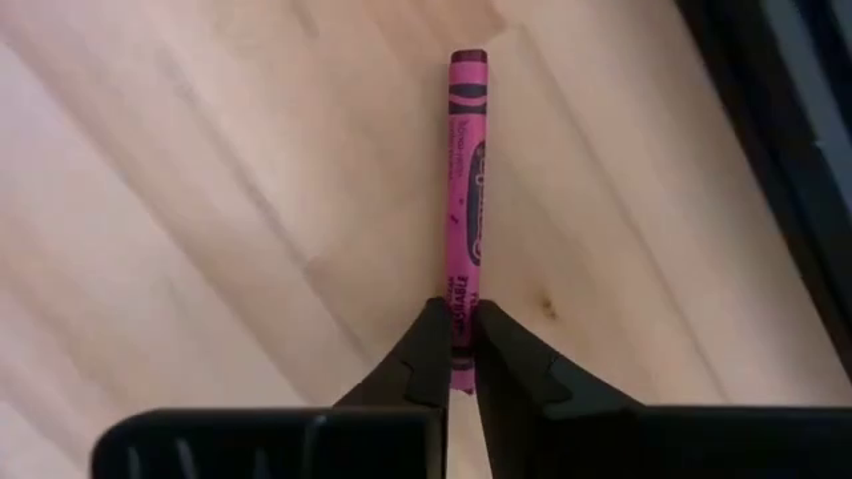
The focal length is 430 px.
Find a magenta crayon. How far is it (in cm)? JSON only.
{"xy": [469, 61], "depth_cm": 9.2}
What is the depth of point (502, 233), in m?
0.104
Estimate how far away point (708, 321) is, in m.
0.111
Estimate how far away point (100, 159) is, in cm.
9.6
